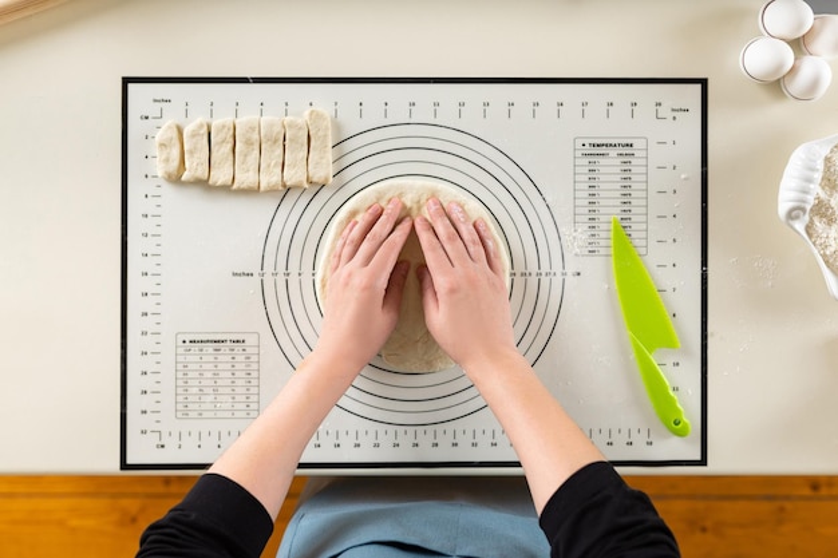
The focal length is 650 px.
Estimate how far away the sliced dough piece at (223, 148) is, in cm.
73.9
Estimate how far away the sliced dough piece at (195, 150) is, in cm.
73.8
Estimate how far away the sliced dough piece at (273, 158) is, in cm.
73.8
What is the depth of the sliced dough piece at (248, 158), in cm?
73.9
